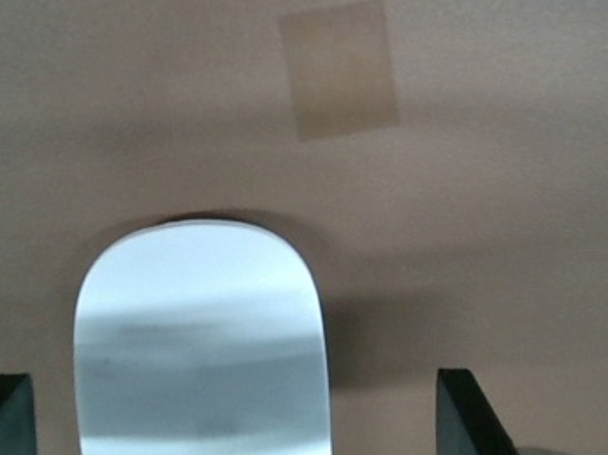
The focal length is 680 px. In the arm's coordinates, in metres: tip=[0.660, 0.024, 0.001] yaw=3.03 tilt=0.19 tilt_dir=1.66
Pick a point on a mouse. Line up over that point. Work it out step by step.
Mouse: pixel (204, 385)
Going straight down, the gripper lands at: (238, 384)
Offset right in the picture ≈ -0.008 m
Offset up in the picture ≈ 0.000 m
Picture right, in the arm's axes = (cos(yaw), sin(yaw)) = (cos(3.03), sin(3.03)) = (-0.994, 0.111)
Picture up, in the arm's axes = (-sin(yaw), cos(yaw)) = (-0.111, -0.994)
Move = offset right · picture right + offset up · picture up = -0.008 · (-0.994, 0.111) + 0.000 · (-0.111, -0.994) = (0.008, -0.001) m
Target = tip + move = (0.660, 0.024) + (0.008, -0.001) = (0.668, 0.023) m
Length of the move = √(0.008² + (-0.001)²) = 0.008 m
Lined up to begin with (within 0.02 m)? 0.008 < 0.02, so yes
